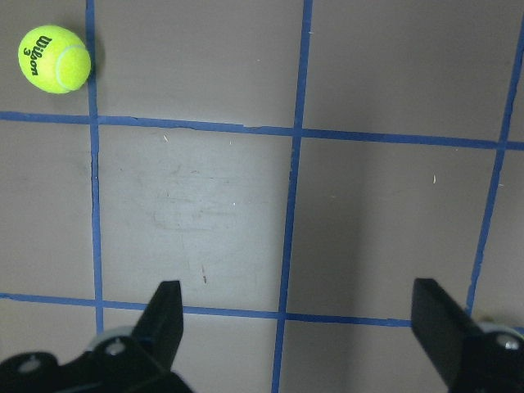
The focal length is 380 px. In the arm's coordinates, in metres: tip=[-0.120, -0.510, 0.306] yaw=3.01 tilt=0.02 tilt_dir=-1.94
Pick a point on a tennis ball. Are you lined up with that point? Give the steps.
Tennis ball: pixel (53, 56)
Going straight down, the gripper lands at: (283, 179)
Offset right in the image ≈ -0.223 m
Offset up in the image ≈ 0.134 m
Image right, in the arm's axes = (cos(yaw), sin(yaw)) = (cos(3.01), sin(3.01)) = (-0.991, 0.131)
Image up, in the arm's axes = (-sin(yaw), cos(yaw)) = (-0.131, -0.991)
Move = offset right × image right + offset up × image up = -0.223 × (-0.991, 0.131) + 0.134 × (-0.131, -0.991) = (0.203, -0.162) m
New position = tip + move = (-0.120, -0.510) + (0.203, -0.162) = (0.083, -0.672) m
Distance to move = √(0.203² + (-0.162)²) = 0.260 m
Lined up (within 0.02 m)? 0.260 ≥ 0.02, so no
